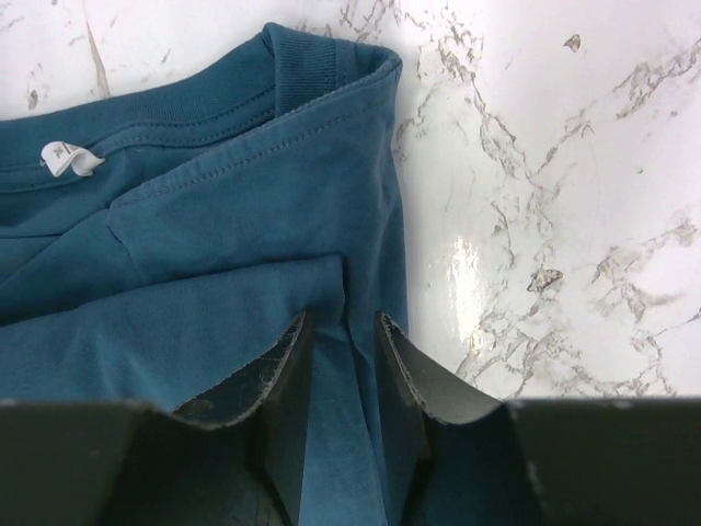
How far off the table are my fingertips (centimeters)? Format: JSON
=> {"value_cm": 1.8}
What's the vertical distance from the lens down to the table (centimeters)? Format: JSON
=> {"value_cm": 16.1}
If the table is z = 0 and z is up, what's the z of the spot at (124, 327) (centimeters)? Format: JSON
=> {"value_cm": 3.3}
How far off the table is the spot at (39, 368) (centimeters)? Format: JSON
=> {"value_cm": 3.8}
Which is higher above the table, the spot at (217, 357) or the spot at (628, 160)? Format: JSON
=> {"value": "spot at (217, 357)"}
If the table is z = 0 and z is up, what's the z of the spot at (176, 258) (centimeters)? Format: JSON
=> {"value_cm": 1.9}
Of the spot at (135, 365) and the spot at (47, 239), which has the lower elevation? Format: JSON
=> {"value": "spot at (47, 239)"}
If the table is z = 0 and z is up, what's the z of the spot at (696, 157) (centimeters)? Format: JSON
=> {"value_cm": 0.0}
